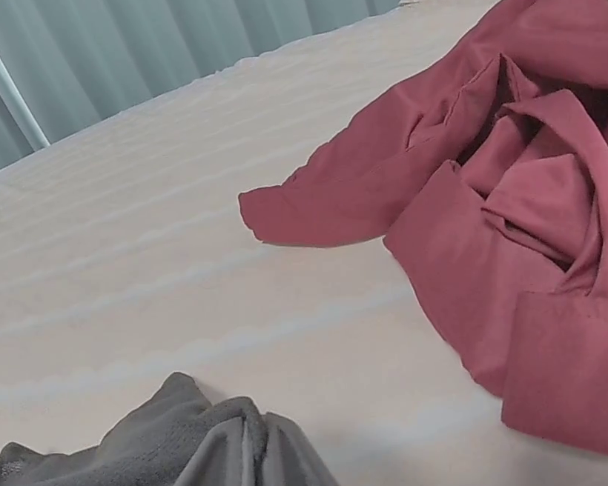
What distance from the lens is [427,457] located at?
5.64 inches

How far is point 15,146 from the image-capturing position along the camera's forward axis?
3.928 ft

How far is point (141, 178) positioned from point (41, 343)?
0.272 m

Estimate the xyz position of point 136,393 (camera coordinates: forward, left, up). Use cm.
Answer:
(20.3, 9.6, -8.9)

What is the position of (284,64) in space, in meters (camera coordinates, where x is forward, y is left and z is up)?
(0.716, 0.032, 0.354)

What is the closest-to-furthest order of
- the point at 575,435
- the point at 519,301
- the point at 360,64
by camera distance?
the point at 575,435
the point at 519,301
the point at 360,64

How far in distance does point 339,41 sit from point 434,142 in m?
0.633

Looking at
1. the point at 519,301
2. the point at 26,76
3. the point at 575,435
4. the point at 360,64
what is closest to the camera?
the point at 575,435

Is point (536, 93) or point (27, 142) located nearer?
point (536, 93)

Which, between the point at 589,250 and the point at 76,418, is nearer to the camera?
the point at 589,250

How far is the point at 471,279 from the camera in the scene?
0.157 metres

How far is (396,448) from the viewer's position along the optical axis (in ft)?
0.491

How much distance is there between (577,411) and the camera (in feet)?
0.346

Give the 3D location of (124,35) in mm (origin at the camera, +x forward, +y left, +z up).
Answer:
(1081, 583, 693)

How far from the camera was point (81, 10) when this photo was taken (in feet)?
3.328

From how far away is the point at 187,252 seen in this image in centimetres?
30.4

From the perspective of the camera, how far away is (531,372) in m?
0.119

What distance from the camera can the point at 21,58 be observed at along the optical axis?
1.054 meters

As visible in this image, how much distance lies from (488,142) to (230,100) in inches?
20.74

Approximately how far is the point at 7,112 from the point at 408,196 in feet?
5.086

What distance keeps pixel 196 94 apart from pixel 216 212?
53.5 centimetres

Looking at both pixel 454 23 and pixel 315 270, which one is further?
pixel 454 23

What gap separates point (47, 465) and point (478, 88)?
1.061 feet
